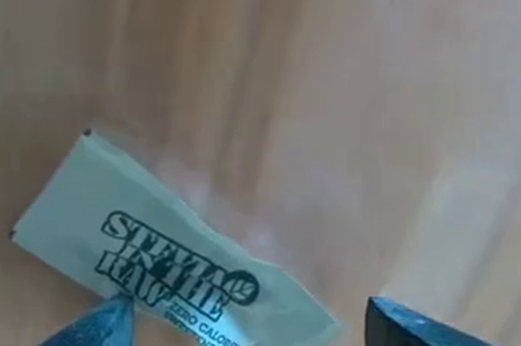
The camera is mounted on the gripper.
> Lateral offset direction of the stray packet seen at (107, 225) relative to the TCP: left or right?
left
